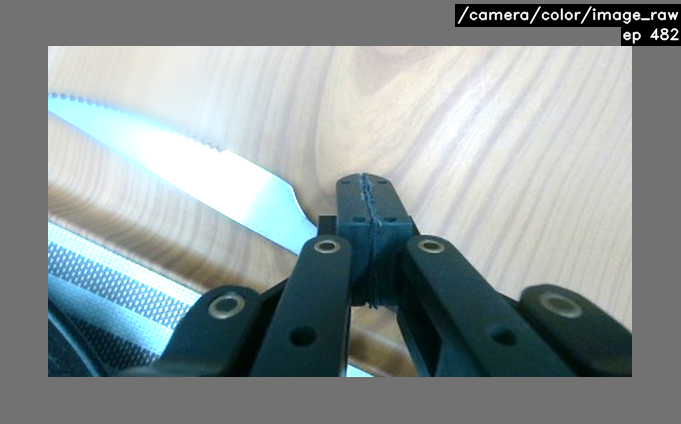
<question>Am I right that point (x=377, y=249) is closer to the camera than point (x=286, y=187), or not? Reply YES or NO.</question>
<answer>YES.</answer>
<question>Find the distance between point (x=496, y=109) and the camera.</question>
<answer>4.3 in.</answer>
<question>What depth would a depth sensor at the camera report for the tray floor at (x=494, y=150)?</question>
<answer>4.3 in.</answer>
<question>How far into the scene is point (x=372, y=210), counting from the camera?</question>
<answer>3.3 in.</answer>
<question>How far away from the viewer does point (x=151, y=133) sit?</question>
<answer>4.3 in.</answer>
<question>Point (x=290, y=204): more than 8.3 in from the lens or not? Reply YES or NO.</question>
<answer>NO.</answer>
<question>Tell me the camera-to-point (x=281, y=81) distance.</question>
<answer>4.3 in.</answer>
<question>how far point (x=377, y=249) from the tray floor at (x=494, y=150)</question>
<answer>2.5 in.</answer>
